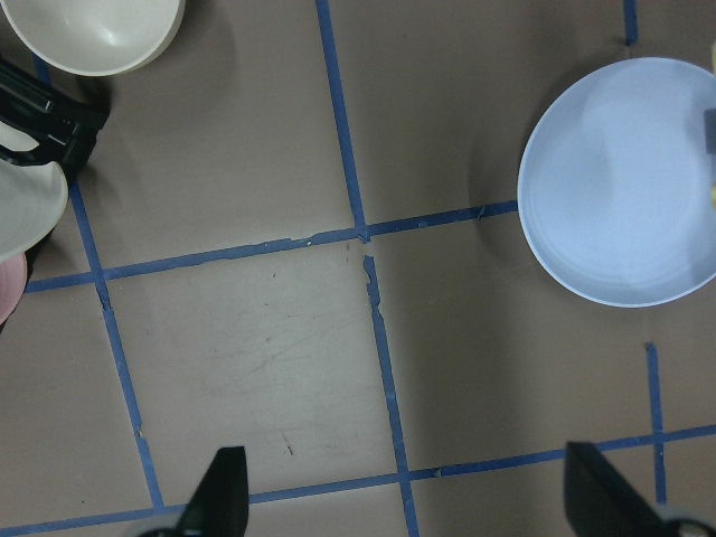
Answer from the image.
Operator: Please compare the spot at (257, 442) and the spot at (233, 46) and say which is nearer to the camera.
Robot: The spot at (233, 46), it seems.
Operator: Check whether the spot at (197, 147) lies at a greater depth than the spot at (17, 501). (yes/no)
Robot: no
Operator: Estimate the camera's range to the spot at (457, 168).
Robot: Close to 17.5 inches.
